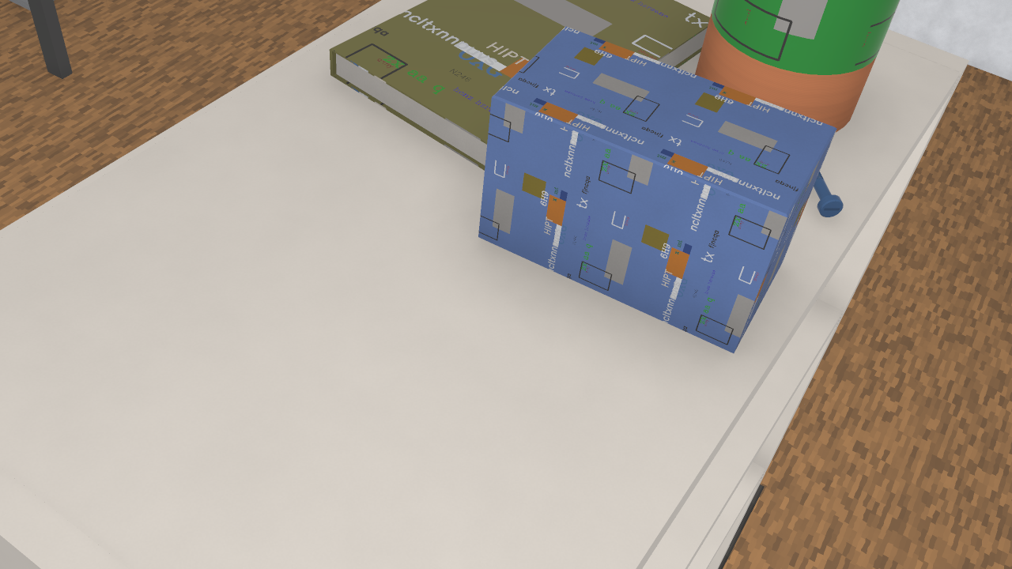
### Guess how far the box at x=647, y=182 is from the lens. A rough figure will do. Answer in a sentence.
The camera is 378 mm from the box at x=647, y=182.

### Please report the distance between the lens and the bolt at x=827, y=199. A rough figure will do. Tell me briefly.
Looks like 470 mm.

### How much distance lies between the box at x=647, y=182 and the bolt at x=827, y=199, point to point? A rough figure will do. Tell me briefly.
Around 135 mm, point to point.

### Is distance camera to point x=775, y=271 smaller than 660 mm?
Yes.

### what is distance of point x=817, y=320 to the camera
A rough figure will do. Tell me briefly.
About 718 mm.

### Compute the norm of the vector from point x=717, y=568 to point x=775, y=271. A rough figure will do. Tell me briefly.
Close to 656 mm.

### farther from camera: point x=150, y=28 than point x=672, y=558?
Yes.

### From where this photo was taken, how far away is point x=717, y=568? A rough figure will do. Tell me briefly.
1013 mm or so.

